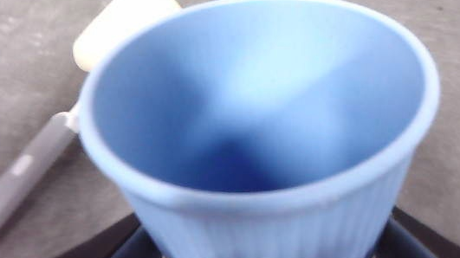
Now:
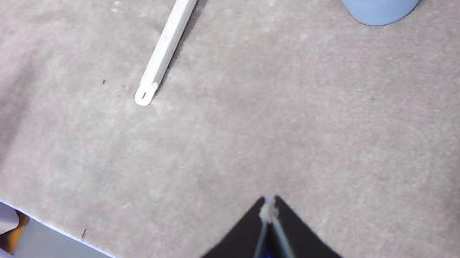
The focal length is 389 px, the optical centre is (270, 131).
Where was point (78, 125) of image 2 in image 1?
out of view
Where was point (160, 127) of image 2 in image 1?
out of view
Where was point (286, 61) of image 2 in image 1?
out of view
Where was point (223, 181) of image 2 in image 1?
out of view
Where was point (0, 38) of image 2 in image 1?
out of view
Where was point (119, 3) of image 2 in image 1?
out of view
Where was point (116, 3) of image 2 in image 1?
out of view
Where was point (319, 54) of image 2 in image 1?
out of view
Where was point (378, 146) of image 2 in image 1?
out of view
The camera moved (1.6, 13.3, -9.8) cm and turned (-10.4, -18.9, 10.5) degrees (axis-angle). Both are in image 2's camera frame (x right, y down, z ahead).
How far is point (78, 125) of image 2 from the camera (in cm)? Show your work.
Same point in image 1: out of view, so can't triangulate
Estimated depth ~ 41.2 cm
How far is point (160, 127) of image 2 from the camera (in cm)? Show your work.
Same point in image 1: out of view, so can't triangulate
Estimated depth ~ 36.1 cm
